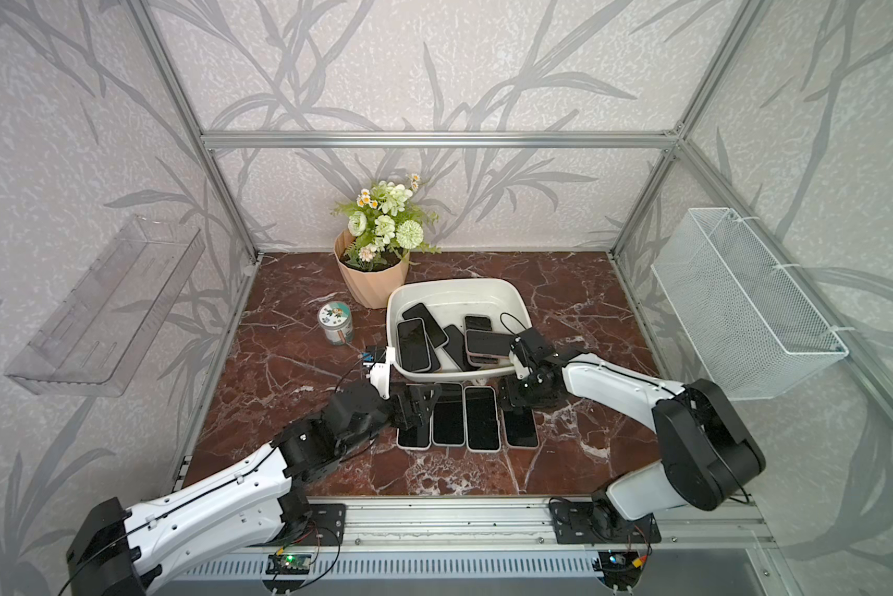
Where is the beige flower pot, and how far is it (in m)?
(372, 289), 0.986 m
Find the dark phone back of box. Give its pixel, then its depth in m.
(419, 313), 1.057 m
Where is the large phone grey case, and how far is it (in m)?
(417, 358), 0.949 m
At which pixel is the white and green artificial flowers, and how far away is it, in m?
(385, 228), 0.857 m
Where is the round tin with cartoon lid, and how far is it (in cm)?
(334, 316), 97.2 cm
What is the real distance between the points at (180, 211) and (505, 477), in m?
0.96
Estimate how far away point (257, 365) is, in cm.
97.8
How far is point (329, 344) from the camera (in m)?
1.01
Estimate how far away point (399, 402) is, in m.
0.64
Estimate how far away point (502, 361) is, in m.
0.97
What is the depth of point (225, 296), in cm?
112.4
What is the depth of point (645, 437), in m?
0.86
